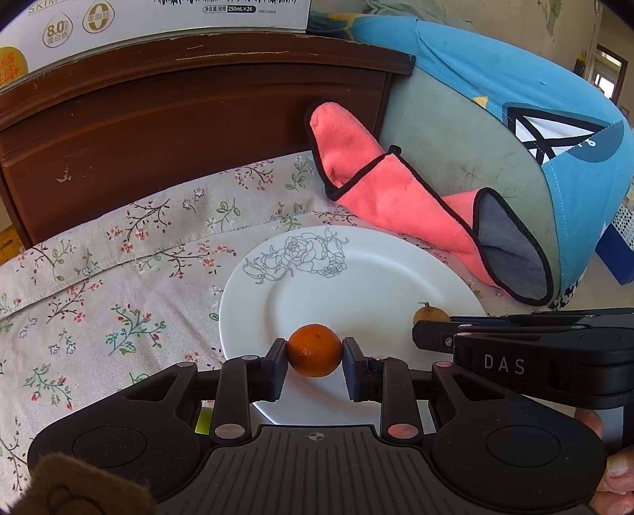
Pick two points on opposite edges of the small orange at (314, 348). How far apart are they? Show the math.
Real span: about 2.7 cm
Edges: (314, 324), (314, 377)
Span in the image = 377 - 324 = 53 px
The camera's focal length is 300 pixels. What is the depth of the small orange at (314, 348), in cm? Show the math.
Depth = focal length * real span / span in the image = 300 * 2.7 / 53 = 15.3 cm
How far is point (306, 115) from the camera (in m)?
0.272
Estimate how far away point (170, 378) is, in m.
0.085
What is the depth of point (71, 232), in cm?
18.5
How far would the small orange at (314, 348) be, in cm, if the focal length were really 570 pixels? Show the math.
Depth = focal length * real span / span in the image = 570 * 2.7 / 53 = 29.0 cm
